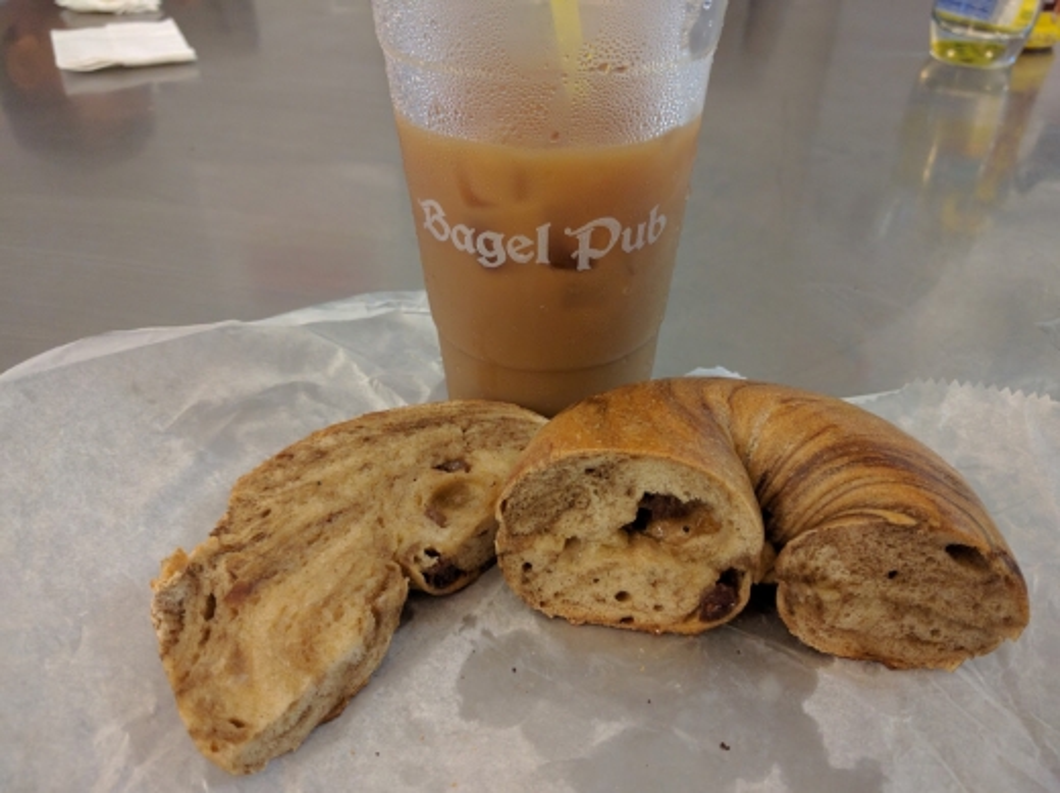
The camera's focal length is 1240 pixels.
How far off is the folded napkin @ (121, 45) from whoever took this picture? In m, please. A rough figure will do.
0.84 meters
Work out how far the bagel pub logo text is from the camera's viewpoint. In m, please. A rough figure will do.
0.43 meters
